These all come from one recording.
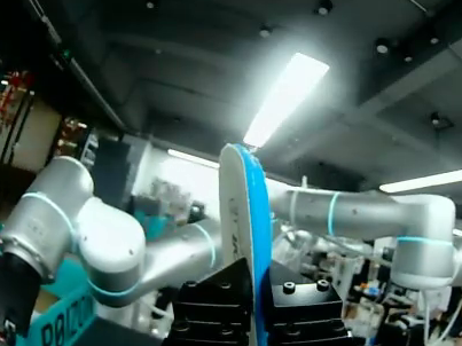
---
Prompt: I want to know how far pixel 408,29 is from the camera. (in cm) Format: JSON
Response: {"result_cm": 131}

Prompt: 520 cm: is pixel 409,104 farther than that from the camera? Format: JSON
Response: {"result": false}

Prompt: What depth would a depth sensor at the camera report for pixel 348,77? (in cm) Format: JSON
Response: {"result_cm": 215}

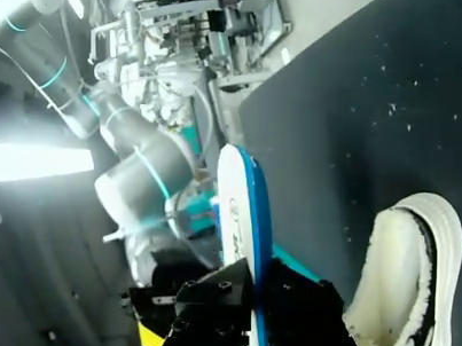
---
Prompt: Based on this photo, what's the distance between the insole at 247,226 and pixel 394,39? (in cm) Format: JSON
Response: {"result_cm": 19}

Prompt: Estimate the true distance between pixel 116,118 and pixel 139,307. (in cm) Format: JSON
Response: {"result_cm": 39}

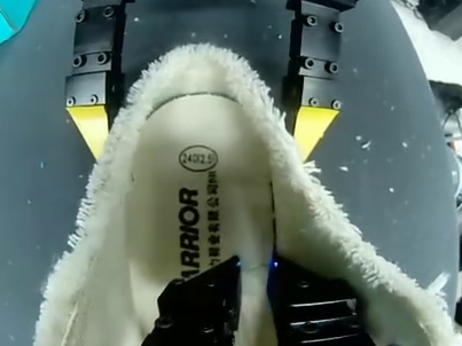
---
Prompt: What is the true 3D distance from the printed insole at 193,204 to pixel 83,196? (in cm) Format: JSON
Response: {"result_cm": 7}

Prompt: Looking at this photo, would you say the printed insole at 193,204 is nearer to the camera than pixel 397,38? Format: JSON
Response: {"result": true}

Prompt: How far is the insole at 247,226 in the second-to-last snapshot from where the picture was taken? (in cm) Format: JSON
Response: {"result_cm": 11}

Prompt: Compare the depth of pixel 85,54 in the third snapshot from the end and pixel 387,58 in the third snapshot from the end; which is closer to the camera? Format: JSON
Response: {"result": "pixel 387,58 in the third snapshot from the end"}

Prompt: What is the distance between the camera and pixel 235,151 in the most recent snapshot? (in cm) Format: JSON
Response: {"result_cm": 11}

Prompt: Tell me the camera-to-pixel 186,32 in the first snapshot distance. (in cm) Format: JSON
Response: {"result_cm": 228}

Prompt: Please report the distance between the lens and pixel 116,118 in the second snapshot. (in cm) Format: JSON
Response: {"result_cm": 46}

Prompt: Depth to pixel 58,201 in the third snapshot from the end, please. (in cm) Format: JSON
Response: {"result_cm": 26}

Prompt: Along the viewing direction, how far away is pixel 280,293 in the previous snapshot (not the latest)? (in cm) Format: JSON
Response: {"result_cm": 8}

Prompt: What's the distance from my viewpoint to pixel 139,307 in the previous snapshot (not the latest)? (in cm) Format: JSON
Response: {"result_cm": 19}

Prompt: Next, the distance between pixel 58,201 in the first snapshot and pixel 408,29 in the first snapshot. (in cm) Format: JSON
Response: {"result_cm": 229}

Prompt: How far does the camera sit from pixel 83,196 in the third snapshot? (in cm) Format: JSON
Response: {"result_cm": 12}

